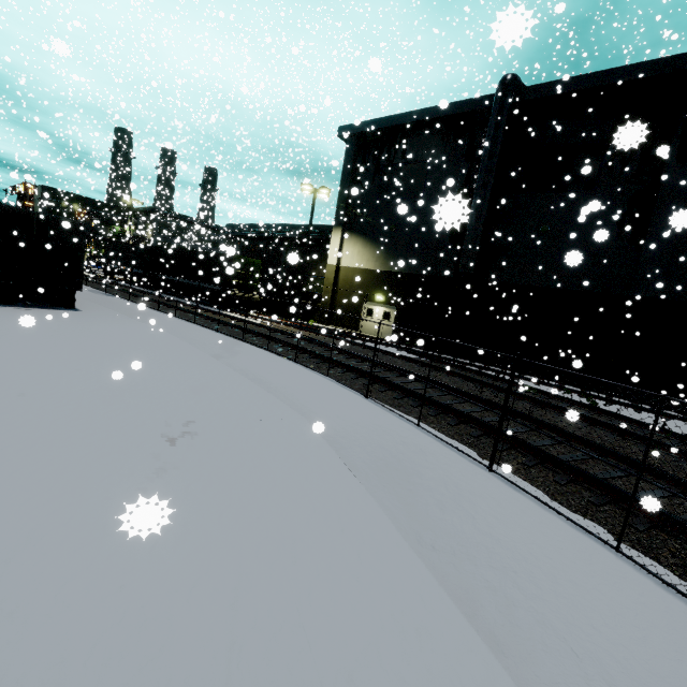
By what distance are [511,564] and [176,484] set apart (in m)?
3.90

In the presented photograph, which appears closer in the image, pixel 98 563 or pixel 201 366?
pixel 98 563

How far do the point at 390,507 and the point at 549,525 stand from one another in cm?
218

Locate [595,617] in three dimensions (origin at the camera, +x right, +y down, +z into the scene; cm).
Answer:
(242, 264, 330)

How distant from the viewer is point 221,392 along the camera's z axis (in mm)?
7379

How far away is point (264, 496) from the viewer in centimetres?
402

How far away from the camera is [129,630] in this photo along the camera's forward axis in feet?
7.57

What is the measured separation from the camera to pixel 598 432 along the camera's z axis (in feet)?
31.5

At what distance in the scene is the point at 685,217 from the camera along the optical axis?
10.0 feet

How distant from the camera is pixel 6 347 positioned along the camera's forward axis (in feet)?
26.3

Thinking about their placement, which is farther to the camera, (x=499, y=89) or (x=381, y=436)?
(x=499, y=89)

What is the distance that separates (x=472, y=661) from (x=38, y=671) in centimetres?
280

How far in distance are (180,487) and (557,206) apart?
2252 cm

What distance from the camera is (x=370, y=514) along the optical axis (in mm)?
4004

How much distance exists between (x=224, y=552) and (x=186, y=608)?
0.58 metres

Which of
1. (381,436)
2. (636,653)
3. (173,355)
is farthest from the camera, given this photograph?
(173,355)

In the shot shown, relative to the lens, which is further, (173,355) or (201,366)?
(173,355)

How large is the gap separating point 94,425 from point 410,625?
4.86m

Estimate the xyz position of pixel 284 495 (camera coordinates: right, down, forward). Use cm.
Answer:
(-70, 182, 411)

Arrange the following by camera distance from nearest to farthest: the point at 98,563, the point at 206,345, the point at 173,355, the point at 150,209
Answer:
the point at 98,563 < the point at 173,355 < the point at 206,345 < the point at 150,209

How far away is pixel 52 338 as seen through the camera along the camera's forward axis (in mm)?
9461

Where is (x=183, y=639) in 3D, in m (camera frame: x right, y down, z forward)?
(-1.08, 1.99, 2.31)

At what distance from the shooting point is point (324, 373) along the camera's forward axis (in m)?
11.5
